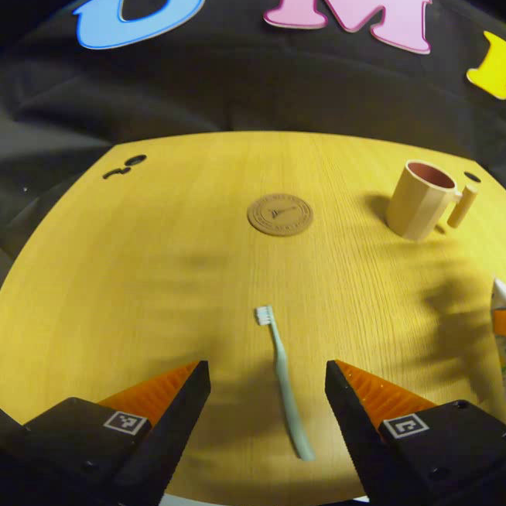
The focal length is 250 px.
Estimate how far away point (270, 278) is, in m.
0.298
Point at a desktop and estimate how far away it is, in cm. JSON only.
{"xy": [125, 282], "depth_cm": 28.6}
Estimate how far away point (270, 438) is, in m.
0.173
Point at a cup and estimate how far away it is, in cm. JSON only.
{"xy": [423, 198], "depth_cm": 27.8}
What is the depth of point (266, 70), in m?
0.376
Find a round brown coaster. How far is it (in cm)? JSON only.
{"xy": [280, 214], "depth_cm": 36.9}
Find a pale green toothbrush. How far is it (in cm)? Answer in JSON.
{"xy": [284, 378], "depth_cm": 21.0}
